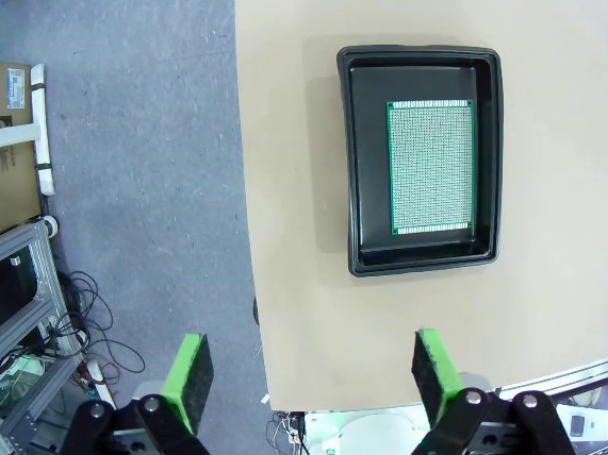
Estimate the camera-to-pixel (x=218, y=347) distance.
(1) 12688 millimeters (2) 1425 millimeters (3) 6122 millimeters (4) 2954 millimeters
2
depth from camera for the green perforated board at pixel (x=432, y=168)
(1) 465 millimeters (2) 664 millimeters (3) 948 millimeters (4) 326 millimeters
4
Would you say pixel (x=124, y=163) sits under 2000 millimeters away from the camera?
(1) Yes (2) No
1
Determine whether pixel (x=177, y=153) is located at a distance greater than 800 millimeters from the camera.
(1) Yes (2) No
1
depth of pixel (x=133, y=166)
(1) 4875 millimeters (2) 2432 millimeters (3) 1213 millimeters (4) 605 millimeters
3
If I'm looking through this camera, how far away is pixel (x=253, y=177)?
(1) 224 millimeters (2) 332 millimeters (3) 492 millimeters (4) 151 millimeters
2
